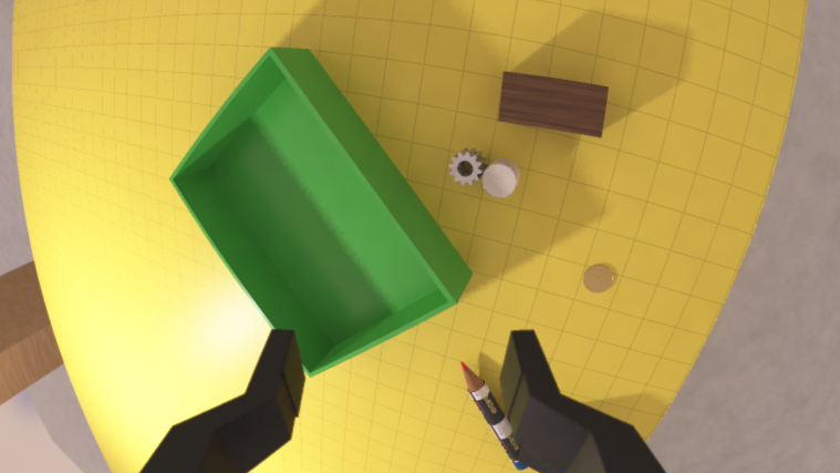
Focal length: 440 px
How far am I from the block seen at <552, 103>, measured at the fingertips? Reply in plain English. Answer: Around 21.7 centimeters to the block seen at <552, 103>.
To get my fingers lined up with the coin, which way and how far do I move sideways? Reply in plain English. Answer: Best guess: 15.5 centimeters right.
how far to the marker seen at <493, 414> from the fingertips
Reply in plain English. Answer: 31.4 centimeters from the fingertips.
Please say if the gear is on the left or right of the tool. Reply in plain English. Answer: For the gear, it's right.
